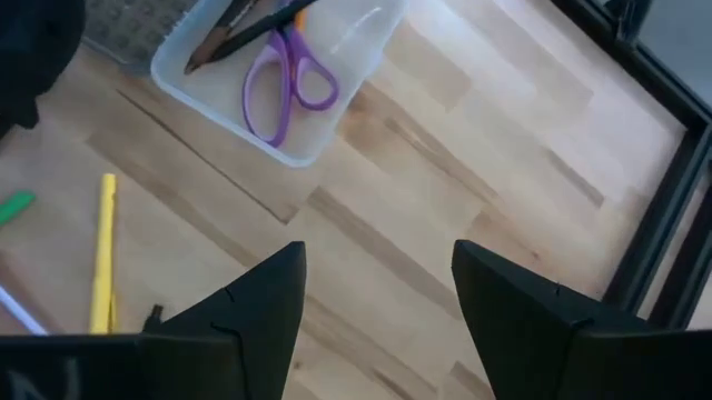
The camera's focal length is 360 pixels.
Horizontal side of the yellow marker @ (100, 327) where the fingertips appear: right
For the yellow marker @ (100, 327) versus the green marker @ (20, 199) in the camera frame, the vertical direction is down.
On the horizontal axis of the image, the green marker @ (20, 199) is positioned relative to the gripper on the left.
